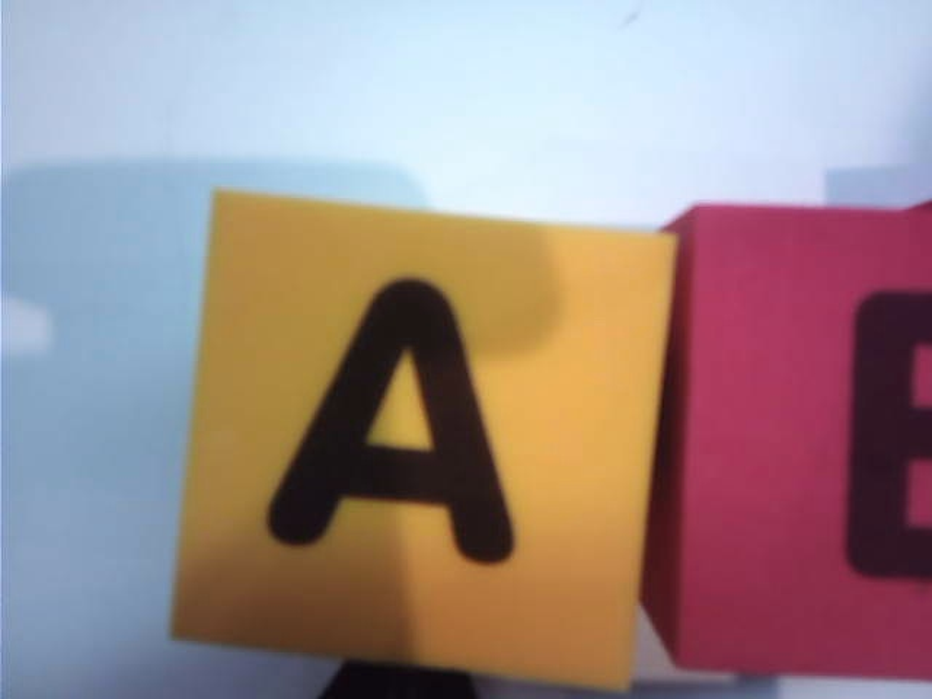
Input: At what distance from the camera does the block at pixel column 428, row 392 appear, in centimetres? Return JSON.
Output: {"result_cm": 7.0}
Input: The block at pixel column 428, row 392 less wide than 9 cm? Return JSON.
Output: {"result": true}
